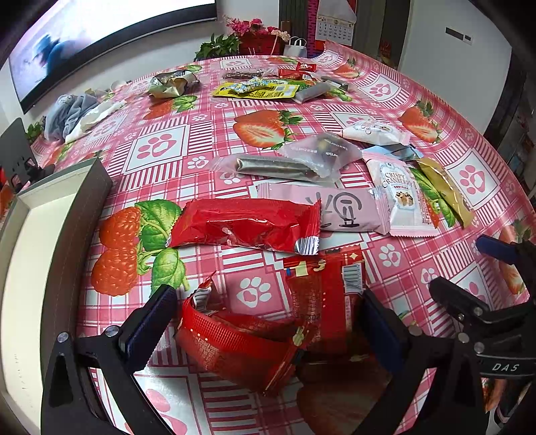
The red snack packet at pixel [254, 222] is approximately 0.028 meters in width.
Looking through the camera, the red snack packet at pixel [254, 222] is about 0.111 meters away.
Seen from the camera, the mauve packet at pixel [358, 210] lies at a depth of 0.128 meters.
